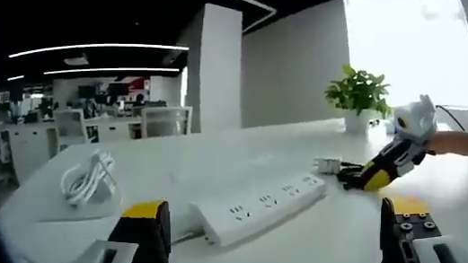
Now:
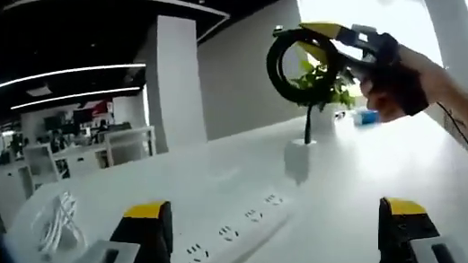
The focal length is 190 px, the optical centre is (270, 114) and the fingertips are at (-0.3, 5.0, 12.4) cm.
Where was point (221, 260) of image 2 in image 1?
[259, 223]
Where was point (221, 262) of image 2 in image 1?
[258, 225]
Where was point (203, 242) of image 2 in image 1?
[245, 205]
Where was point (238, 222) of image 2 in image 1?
[277, 193]
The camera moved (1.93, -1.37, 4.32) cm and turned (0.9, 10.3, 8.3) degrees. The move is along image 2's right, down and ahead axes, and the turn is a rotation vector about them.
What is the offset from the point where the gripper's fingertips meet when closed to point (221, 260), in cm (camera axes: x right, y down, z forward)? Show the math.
Match in image 1: (259, 223)
Lens distortion: too large to triangulate
Estimated depth ≈ 13.9 cm
Right of the camera ≈ -4.8 cm
Down from the camera ≈ 14.2 cm
Offset = (right, down, depth) - fingertips = (-4.8, 14.2, 13.9) - (-0.3, 5.0, 12.4) = (-4.5, 9.2, 1.5) cm
Between the fingers? no
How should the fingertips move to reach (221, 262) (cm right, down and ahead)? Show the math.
Match in image 1: (258, 225)
Lens distortion: too large to triangulate
Estimated depth ≈ 13.9 cm
Right of the camera ≈ -4.8 cm
Down from the camera ≈ 14.5 cm
Offset = (right, down, depth) - fingertips = (-4.8, 14.5, 13.9) - (-0.3, 5.0, 12.4) = (-4.5, 9.5, 1.5) cm
Between the fingers? no
